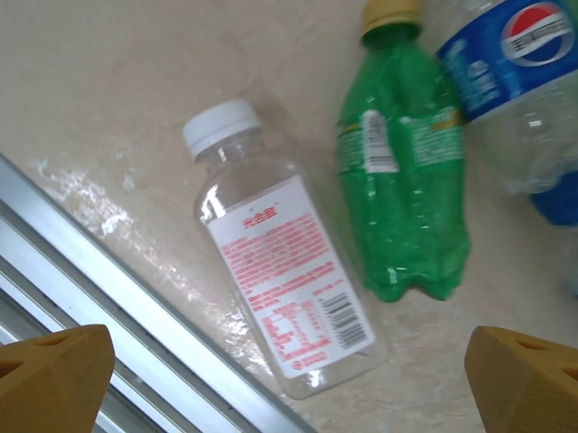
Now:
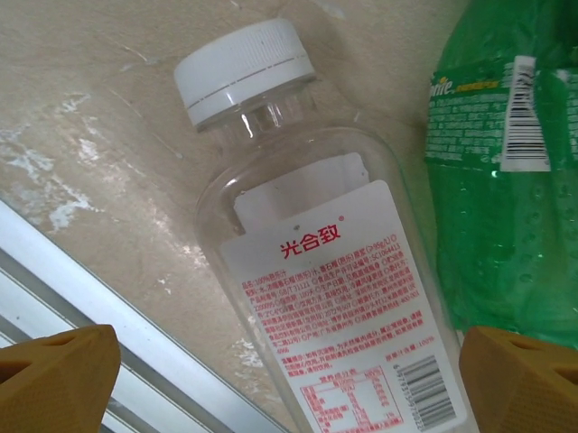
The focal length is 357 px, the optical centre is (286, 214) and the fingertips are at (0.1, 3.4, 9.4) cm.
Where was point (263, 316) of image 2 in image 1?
[235, 268]
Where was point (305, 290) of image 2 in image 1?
[259, 249]
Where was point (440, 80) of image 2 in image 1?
[339, 126]
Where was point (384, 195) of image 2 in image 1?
[299, 188]
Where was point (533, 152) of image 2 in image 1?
[384, 161]
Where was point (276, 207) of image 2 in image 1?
[239, 198]
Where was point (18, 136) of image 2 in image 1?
[86, 174]
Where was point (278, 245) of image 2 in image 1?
[241, 221]
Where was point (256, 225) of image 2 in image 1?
[228, 209]
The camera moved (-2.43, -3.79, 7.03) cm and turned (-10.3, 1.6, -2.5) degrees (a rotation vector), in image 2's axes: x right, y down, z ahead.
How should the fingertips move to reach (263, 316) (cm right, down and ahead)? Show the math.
In image 1: (235, 268)
Lens distortion: small
Without the rotation = (235, 268) rotated by (10.3, -1.6, 2.5) degrees = (224, 201)
Shift in y = 201 - 316 = -115 px
Pixels from centre = 201 - 214 = -13 px
Depth = (focal length * move down - pixels from centre * move ahead) / shift = (357 * (-3.79) - (-13) * 7.03) / (-115) = (-1353.03 - (-91.39)) / (-115) = -1261.64 / (-115) = 11.0 cm
Right of the camera = (x - centre x) * depth / focal length = (263 - 286) * 11.0 / 357 = -0.7 cm
Down from the camera = (y - centre y) * depth / focal length = (316 - 214) * 11.0 / 357 = 3.1 cm
Offset = (right, down, depth) - fingertips = (-0.7, 3.1, 11.0) - (0.1, 3.4, 9.4) = (-0.8, -0.3, 1.6) cm
If I closed now, would that point be between the fingertips? no
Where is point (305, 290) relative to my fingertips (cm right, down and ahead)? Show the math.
In image 1: (259, 249)
Lens distortion: small
Without the rotation = (259, 249) rotated by (10.3, -1.6, 2.5) degrees = (249, 183)
Shift in y = 183 - 290 = -107 px
Pixels from centre = 183 - 214 = -31 px
Depth = (focal length * move down - pixels from centre * move ahead) / shift = (357 * (-3.79) - (-31) * 7.03) / (-107) = (-1353.03 - (-217.93)) / (-107) = -1135.1 / (-107) = 10.6 cm
Right of the camera = (x - centre x) * depth / focal length = (305 - 286) * 10.6 / 357 = 0.6 cm
Down from the camera = (y - centre y) * depth / focal length = (290 - 214) * 10.6 / 357 = 2.3 cm
Offset = (right, down, depth) - fingertips = (0.6, 2.3, 10.6) - (0.1, 3.4, 9.4) = (0.5, -1.1, 1.2) cm
If I closed now, would that point be between the fingertips? no
